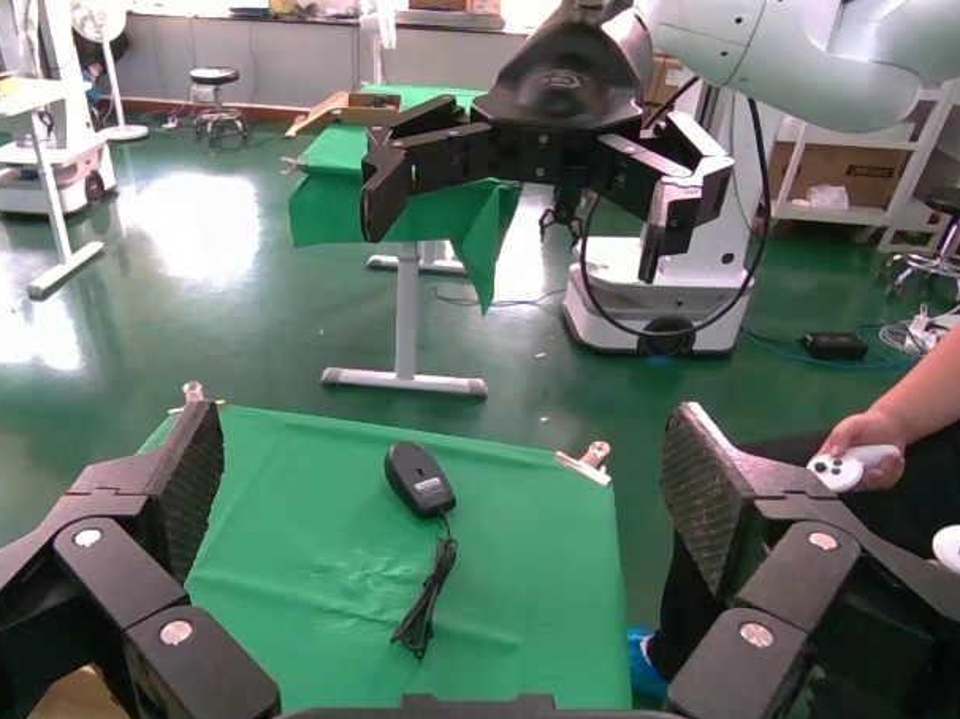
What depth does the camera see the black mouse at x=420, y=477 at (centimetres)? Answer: 80.9 centimetres
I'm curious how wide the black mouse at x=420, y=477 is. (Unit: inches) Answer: 2.4 inches
